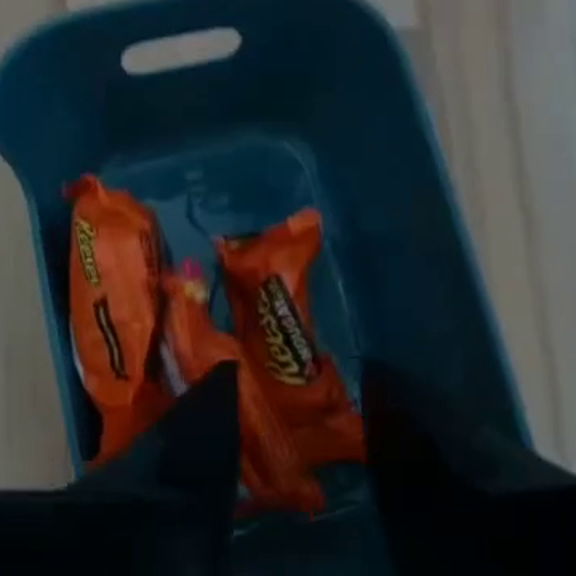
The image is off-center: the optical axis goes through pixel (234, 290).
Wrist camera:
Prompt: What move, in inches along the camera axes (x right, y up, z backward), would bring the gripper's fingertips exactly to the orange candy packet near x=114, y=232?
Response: -1.7, 1.3, -0.9

